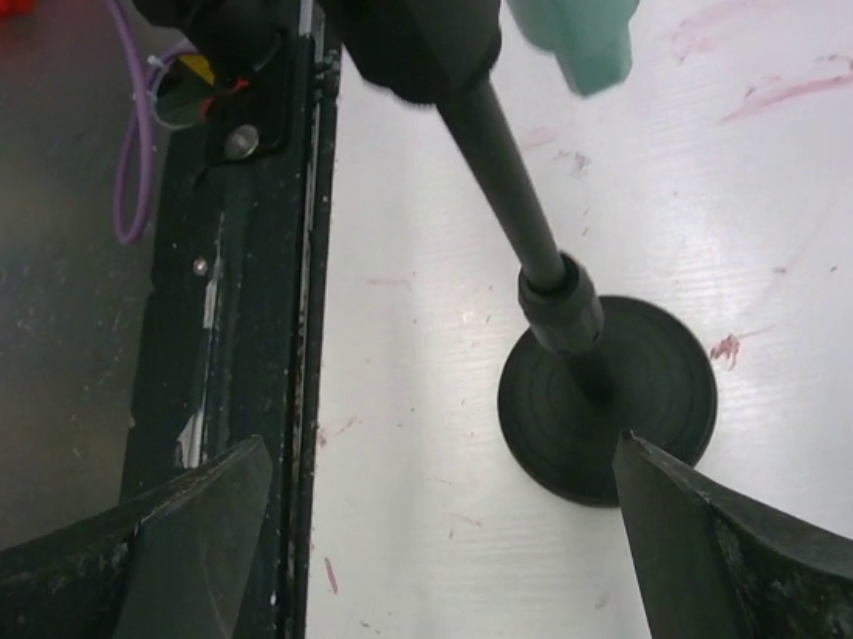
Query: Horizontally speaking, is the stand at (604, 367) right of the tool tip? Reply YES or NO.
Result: YES
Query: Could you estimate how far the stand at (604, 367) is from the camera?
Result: 283 mm
